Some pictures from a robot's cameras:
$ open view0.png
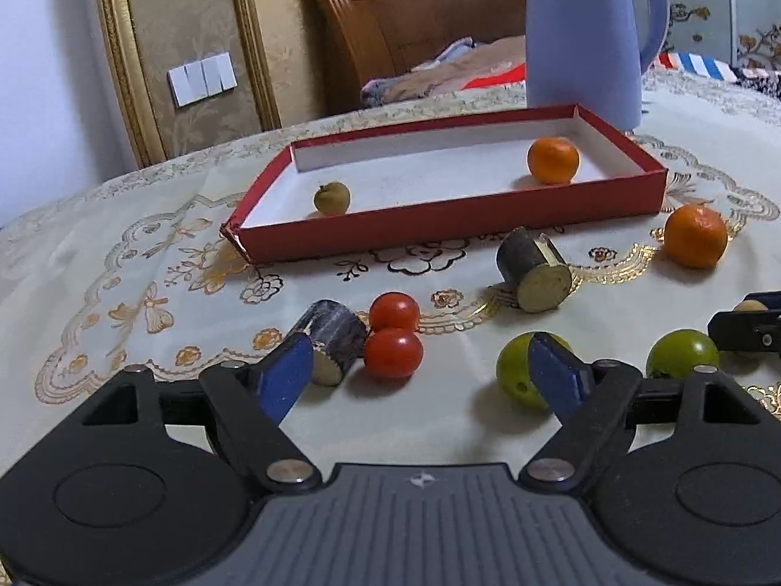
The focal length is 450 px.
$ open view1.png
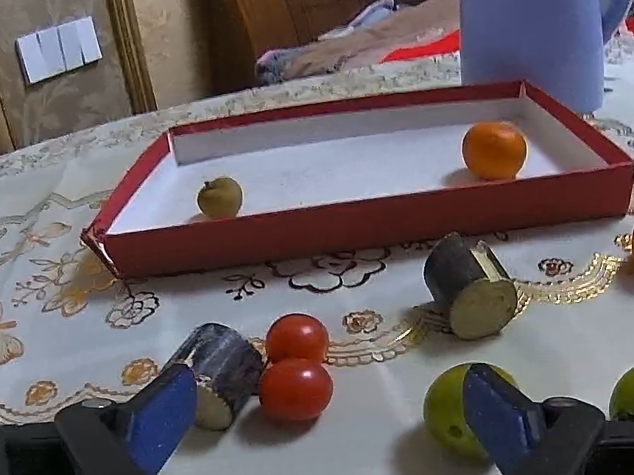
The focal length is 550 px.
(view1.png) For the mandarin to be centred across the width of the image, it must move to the left.
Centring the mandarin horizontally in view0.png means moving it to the left.
